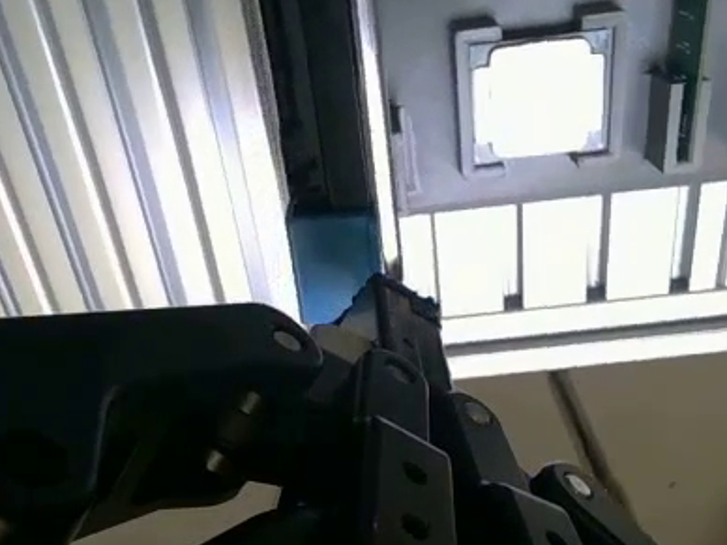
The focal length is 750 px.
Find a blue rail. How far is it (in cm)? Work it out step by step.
Position in the image: (334, 272)
Edges: (294, 270), (378, 262)
Span in the image = √((378 - 294)² + (270 - 262)²) = 84 px
True span ≈ 1.9 cm
Distance = focal length × true span / span in the image = 750 × 1.9 / 84 = 17.0 cm
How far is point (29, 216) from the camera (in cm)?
33.3
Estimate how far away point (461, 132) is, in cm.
29.6
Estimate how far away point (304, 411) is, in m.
0.111
